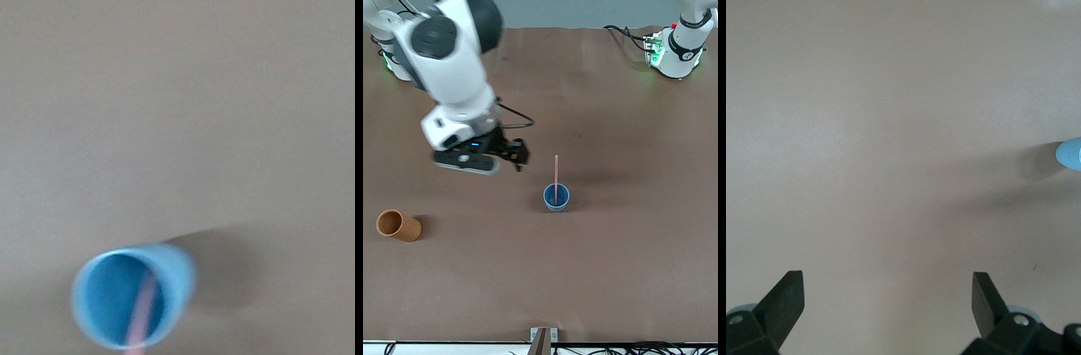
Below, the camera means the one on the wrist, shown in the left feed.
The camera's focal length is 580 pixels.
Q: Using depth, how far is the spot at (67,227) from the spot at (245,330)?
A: 19.6 cm
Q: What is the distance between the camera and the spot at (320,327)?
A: 50.9 cm
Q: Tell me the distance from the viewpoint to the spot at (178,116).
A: 53.7 cm
